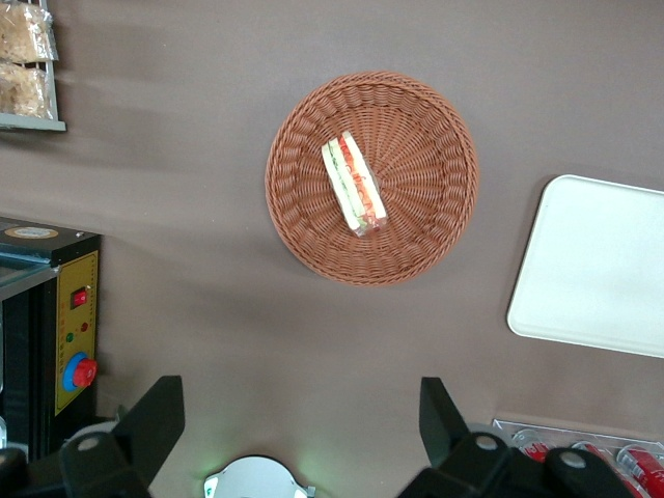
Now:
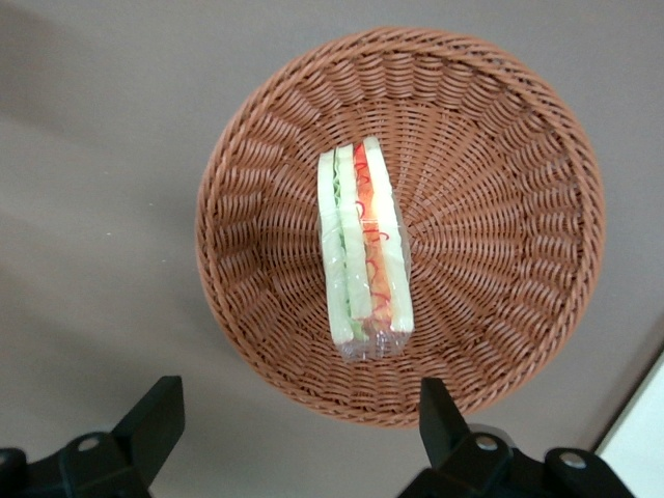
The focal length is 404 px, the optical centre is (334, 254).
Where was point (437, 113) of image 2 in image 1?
[377, 109]
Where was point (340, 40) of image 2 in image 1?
[319, 88]
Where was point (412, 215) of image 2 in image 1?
[377, 166]
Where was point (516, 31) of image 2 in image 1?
[408, 55]
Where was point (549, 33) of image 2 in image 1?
[426, 52]
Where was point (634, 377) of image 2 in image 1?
[527, 229]
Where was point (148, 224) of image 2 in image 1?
[234, 209]
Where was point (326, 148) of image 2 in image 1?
[323, 143]
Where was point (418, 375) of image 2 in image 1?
[403, 254]
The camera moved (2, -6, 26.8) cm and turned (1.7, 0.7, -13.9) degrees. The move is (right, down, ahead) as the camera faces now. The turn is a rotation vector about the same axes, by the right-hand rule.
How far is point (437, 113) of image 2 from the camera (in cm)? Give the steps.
In image 1: (377, 109)
Lens distortion: small
Corrected for the turn = (377, 109) rotated by (-1.7, -0.7, 13.9) degrees = (403, 136)
Shift in x = 403 - 437 = -34 px
Pixels from centre = 403 - 334 = 69 px
Depth = (focal length * move right - pixels from centre * move ahead) / shift = (404 * 2 - 69 * 26.8) / (-34) = (808 - 1849.2) / (-34) = -1041.2 / (-34) = 30.6 cm
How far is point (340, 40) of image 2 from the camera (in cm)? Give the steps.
In image 1: (319, 88)
Lens distortion: small
Corrected for the turn = (319, 88) rotated by (-1.7, -0.7, 13.9) degrees = (353, 102)
Shift in y = 102 - 40 = 62 px
Pixels from centre = 102 - 254 = -152 px
Depth = (focal length * move down - pixels from centre * move ahead) / shift = (404 * (-6) - (-152) * 26.8) / 62 = (-2424 - (-4073.6)) / 62 = 1649.6 / 62 = 26.6 cm
